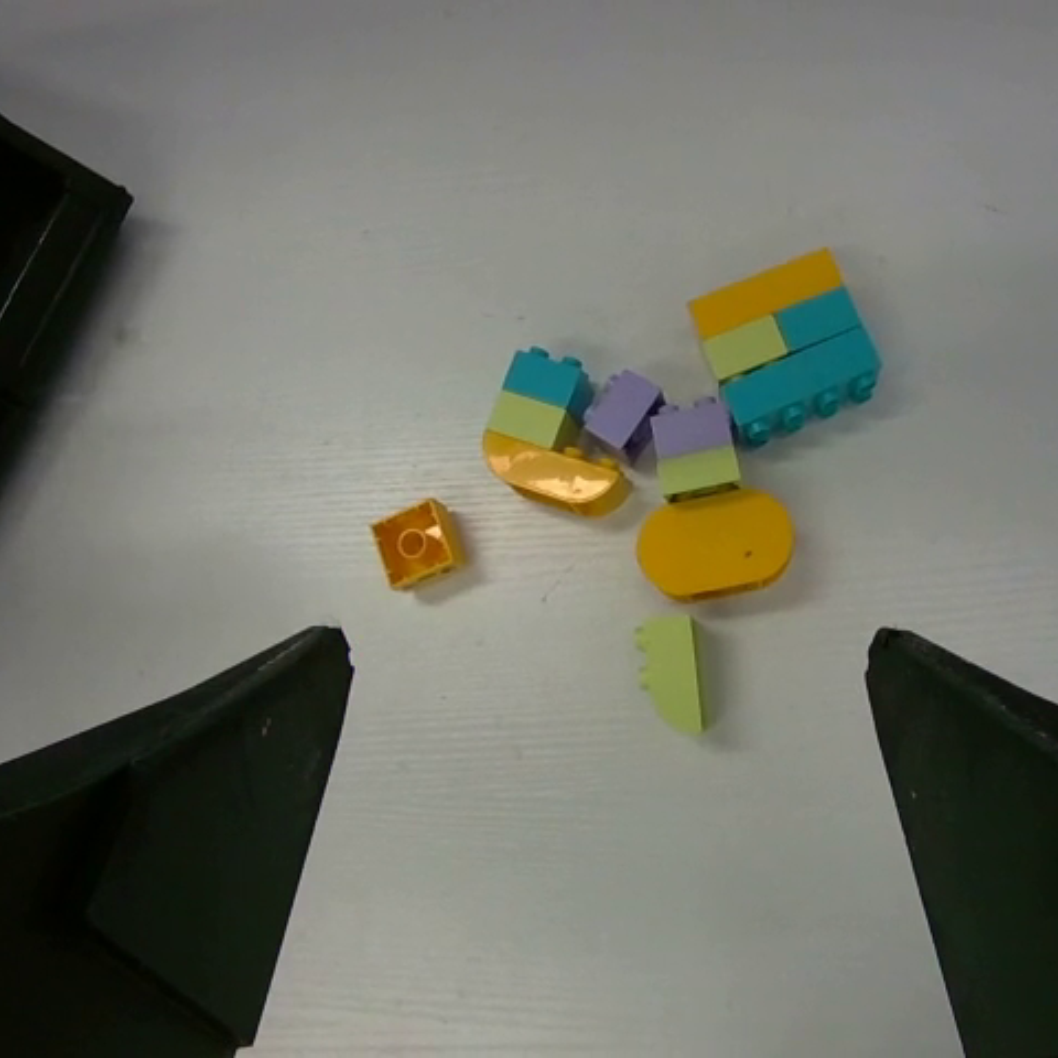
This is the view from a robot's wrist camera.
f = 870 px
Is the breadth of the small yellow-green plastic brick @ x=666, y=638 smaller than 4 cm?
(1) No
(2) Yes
2
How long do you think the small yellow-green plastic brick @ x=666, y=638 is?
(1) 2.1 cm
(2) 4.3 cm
2
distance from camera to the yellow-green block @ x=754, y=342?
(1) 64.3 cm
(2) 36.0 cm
2
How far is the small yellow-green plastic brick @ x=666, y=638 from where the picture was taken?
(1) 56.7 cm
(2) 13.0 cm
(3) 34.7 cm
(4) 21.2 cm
3
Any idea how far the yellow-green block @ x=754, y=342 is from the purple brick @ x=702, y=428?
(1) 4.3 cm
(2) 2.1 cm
1
